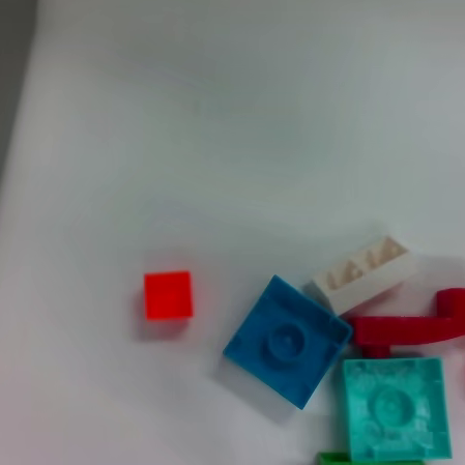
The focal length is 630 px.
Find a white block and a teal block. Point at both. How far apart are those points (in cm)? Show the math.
White block: pixel (376, 268), depth ≈ 20.9 cm
Teal block: pixel (397, 400), depth ≈ 20.6 cm
Offset in the image plane ≈ 4.3 cm
Depth offset = 20.9 - 20.6 = 0.3 cm
Distance = √(offset in the image plane² + depth offset²) = √(4.3² + 0.3²) = 4.3 cm
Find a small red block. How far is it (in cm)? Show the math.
Pixel: (169, 298)
Opposite edges: (166, 272), (169, 319)
Apparent size = √((169 - 166)² + (319 - 272)²) = 47 px
Actual size ≈ 1.6 cm
Depth = focal length × actual size / apparent size = 630 × 1.6 / 47 = 21.4 cm
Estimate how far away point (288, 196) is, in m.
0.23
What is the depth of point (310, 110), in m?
0.23
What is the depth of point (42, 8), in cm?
24.2
